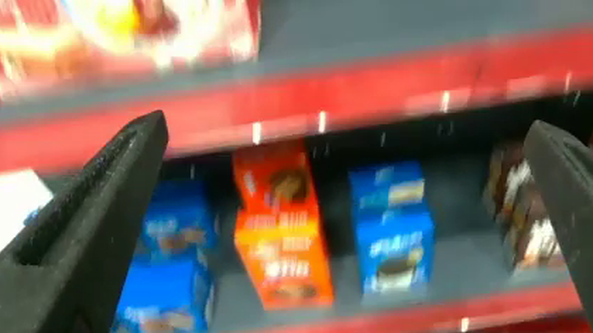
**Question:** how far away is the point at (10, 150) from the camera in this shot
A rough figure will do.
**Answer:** Its depth is about 0.36 m.

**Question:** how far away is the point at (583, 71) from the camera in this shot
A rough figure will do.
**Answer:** Its depth is about 0.35 m.

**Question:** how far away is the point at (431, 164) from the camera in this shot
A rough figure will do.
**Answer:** Its depth is about 0.79 m.

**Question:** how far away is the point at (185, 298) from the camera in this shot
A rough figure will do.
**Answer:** Its depth is about 0.61 m.

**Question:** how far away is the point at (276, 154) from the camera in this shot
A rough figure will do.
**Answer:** Its depth is about 0.64 m.

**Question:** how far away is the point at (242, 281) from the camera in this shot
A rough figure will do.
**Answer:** Its depth is about 0.71 m.

